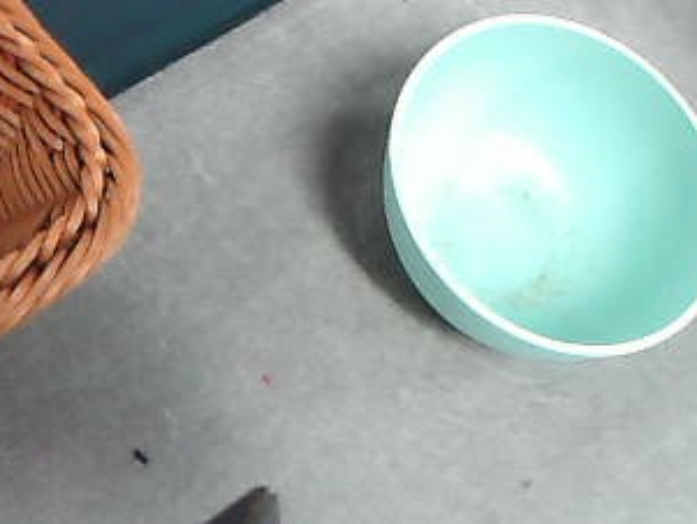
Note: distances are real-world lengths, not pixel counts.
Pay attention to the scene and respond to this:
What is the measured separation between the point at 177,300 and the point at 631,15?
23.1cm

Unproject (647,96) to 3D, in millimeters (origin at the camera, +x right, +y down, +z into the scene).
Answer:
(104, -58, 357)

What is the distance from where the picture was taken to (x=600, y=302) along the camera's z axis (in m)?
0.364

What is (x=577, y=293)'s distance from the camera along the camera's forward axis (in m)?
0.374

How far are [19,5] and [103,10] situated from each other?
0.075m

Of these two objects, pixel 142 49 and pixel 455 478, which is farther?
pixel 142 49

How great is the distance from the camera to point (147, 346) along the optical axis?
1.095 feet

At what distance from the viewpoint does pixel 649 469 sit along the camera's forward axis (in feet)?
1.183

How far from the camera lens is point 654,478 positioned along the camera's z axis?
1.180ft

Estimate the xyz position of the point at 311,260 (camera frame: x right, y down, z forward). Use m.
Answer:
(-0.012, 0.000, 0.359)

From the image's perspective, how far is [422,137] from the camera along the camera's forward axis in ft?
1.205

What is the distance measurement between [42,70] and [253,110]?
0.096 meters

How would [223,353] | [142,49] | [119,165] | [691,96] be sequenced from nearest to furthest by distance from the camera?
[119,165]
[223,353]
[142,49]
[691,96]

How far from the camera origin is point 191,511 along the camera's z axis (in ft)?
1.046

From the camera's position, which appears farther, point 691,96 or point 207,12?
point 691,96

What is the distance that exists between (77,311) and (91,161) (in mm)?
66

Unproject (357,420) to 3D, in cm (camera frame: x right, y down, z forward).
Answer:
(0.3, 5.1, 34.1)

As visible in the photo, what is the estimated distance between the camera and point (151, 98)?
0.365 meters

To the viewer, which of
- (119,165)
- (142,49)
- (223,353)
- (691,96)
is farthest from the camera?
(691,96)

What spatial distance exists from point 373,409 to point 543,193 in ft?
0.365

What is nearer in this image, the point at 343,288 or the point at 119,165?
the point at 119,165

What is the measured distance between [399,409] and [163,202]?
3.98 inches

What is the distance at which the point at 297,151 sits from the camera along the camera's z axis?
14.65 inches
